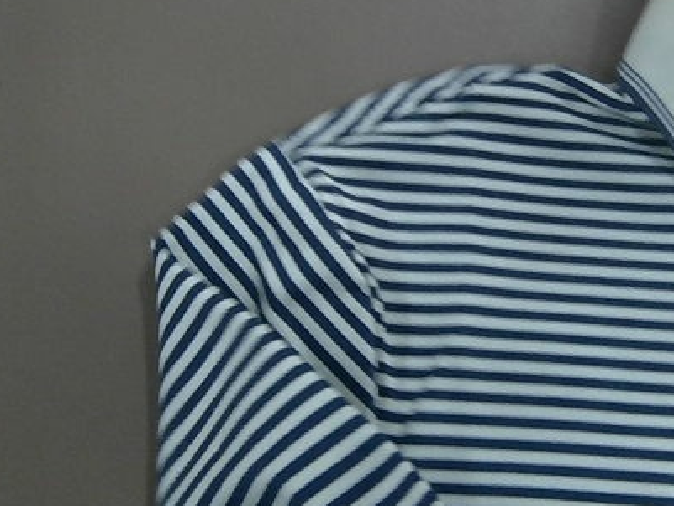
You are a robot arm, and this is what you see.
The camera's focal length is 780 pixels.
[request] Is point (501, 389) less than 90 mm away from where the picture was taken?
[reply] No.
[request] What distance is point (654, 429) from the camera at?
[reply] 216 mm.
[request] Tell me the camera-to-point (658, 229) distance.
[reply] 236 mm.
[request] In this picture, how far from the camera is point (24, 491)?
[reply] 215 mm.
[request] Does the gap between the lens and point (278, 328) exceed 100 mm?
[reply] Yes.
